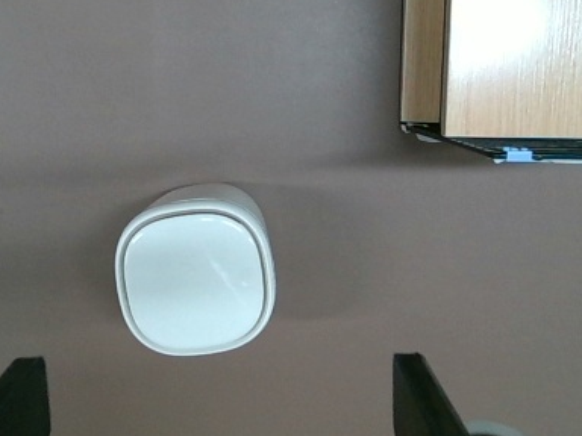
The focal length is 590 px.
Question: 5.9 centimeters wide hole, the lid pass or not
Answer: No

